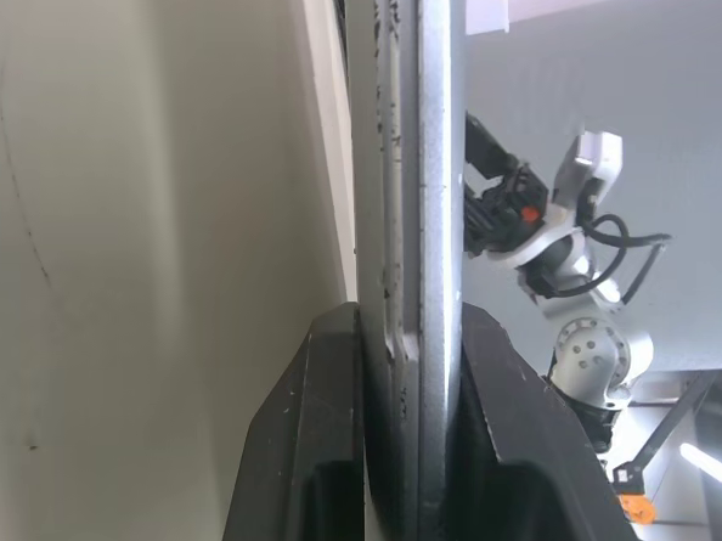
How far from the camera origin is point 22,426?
9.5 centimetres

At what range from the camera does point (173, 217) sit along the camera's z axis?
13.0cm

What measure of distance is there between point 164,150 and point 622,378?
38.0cm

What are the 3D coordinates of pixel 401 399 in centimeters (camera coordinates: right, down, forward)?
(0.5, 1.6, 6.1)

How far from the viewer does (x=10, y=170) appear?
9.7cm

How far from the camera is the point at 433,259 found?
0.06m

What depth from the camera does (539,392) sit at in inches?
2.57

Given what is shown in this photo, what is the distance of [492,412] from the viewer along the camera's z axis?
0.06 meters

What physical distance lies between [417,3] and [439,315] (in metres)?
0.04

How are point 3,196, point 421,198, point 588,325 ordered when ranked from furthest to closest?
point 588,325 → point 3,196 → point 421,198

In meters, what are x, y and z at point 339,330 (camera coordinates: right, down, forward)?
(-0.003, 0.009, 0.075)

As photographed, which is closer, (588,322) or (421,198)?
(421,198)

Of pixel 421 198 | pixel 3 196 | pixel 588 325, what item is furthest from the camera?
pixel 588 325

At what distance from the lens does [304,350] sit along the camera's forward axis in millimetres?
72

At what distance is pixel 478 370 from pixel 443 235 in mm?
22

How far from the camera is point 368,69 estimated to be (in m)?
0.06

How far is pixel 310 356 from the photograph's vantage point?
0.07 meters

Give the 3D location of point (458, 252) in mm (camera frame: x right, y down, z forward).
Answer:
(12, -2, 59)

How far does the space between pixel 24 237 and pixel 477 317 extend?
96 millimetres

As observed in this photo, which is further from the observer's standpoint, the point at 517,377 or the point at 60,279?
the point at 60,279

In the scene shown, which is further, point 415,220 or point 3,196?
point 3,196

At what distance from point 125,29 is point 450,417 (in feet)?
0.44
